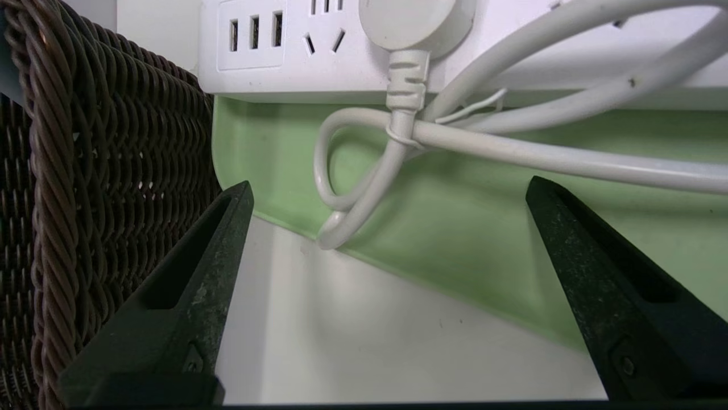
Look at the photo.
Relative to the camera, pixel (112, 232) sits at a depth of 15.9cm.
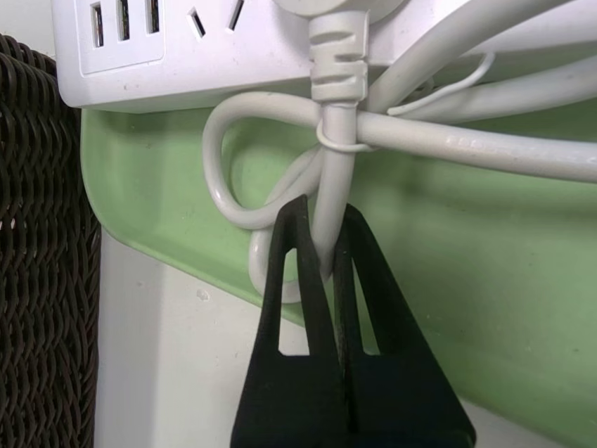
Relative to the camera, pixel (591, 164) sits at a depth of 7.2cm.
